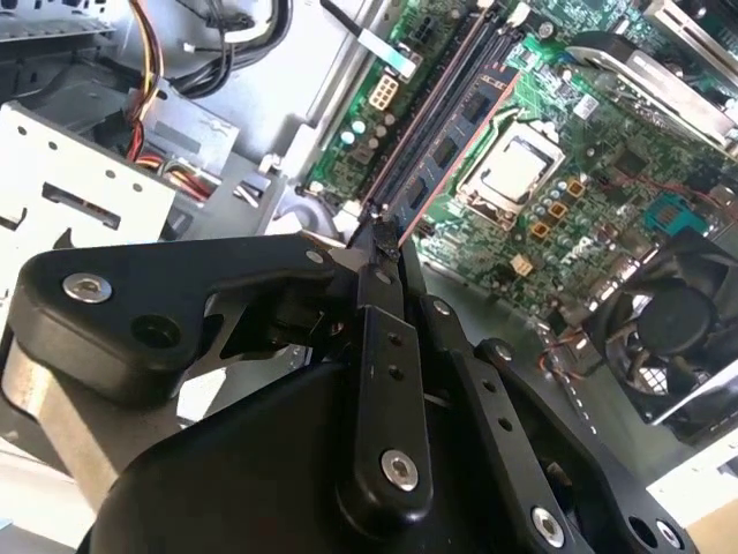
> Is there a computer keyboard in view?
No, no keyboard is visible
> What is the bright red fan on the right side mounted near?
The fan on the right is black, not bright red, and it sits near the circuit board.
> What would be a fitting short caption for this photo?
Robot gripper working inside an open computer
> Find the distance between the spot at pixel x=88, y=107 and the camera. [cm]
24.6
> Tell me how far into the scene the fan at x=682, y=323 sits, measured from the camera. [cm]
25.9
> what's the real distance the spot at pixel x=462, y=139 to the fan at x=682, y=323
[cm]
20.1
